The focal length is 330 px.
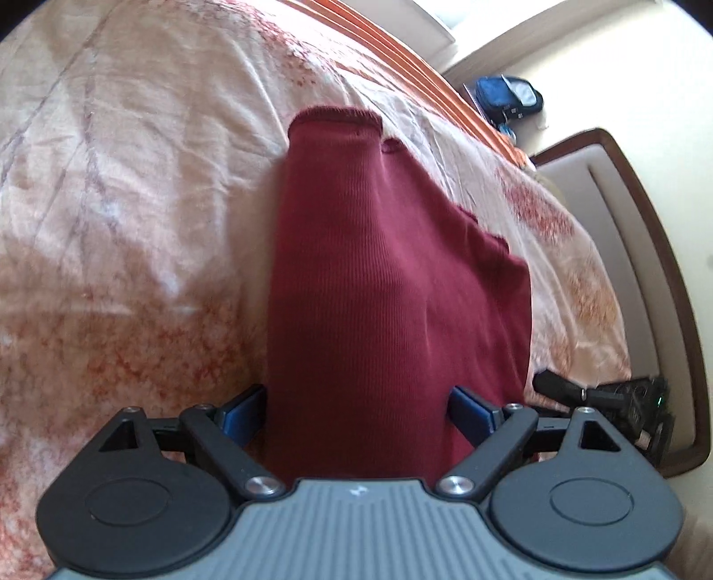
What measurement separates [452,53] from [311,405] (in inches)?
106.67

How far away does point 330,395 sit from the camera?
0.105m

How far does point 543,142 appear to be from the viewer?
164.1cm

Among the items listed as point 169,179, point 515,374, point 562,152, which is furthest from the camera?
point 562,152

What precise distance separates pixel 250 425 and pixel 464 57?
8.547ft

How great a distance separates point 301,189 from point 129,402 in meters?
0.108

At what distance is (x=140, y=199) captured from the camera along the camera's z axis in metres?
0.104

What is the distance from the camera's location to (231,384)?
0.130 metres

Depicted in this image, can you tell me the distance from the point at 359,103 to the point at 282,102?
7.8cm

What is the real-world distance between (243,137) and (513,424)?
16.9 cm

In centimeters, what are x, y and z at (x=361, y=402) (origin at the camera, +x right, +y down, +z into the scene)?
(0.0, 2.9, 10.4)

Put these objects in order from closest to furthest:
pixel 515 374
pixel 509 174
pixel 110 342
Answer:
pixel 110 342 < pixel 515 374 < pixel 509 174

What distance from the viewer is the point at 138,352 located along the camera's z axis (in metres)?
0.101

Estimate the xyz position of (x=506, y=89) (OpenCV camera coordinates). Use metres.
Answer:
(0.934, -1.418, 1.616)

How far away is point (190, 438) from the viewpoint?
77mm

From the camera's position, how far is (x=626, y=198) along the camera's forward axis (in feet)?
3.845

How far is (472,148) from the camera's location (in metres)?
0.442

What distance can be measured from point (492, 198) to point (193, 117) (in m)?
0.412

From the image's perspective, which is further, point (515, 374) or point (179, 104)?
point (515, 374)

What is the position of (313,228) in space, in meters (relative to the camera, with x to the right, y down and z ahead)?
(-0.017, -0.031, 0.119)

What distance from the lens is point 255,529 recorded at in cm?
4.7

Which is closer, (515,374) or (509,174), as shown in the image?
(515,374)

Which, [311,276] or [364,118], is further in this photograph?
[364,118]
